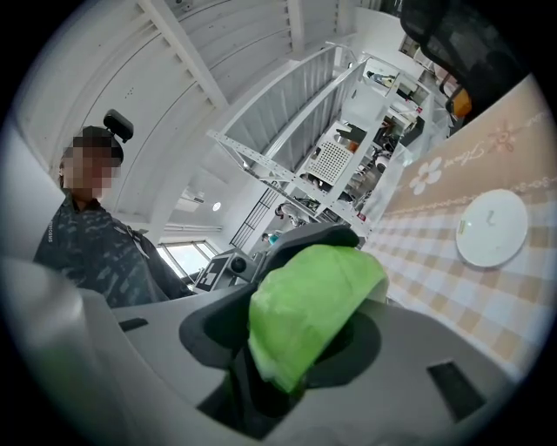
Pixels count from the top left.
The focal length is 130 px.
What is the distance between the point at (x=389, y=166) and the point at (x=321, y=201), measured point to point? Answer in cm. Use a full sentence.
The estimated distance from the point at (x=321, y=201) to the point at (x=389, y=166) is 111.5 cm.

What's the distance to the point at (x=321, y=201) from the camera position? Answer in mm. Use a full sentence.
In this image, the depth of the point at (x=321, y=201) is roughly 643 mm.

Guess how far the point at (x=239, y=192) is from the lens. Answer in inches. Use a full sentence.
From the viewpoint of this photo, the point at (x=239, y=192) is 281.3 in away.

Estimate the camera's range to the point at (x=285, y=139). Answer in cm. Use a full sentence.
The point at (x=285, y=139) lies at roughly 71.4 cm from the camera.

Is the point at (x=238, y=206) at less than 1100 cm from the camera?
yes

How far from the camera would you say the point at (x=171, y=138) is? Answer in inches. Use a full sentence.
The range from the camera to the point at (x=171, y=138) is 47.8 in.

